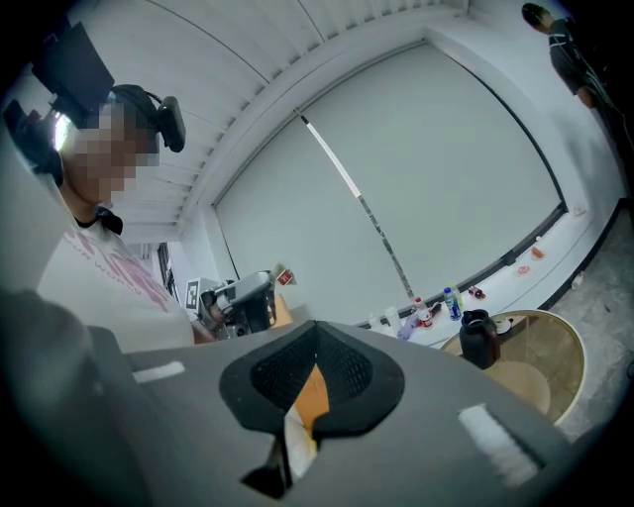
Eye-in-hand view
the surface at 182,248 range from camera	2.33 m
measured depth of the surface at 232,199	1.78 m
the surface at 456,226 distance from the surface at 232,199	2.35 m
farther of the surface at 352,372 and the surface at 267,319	the surface at 267,319
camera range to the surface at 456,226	0.80 m
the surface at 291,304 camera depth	1.44 m
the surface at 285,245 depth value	1.42 m
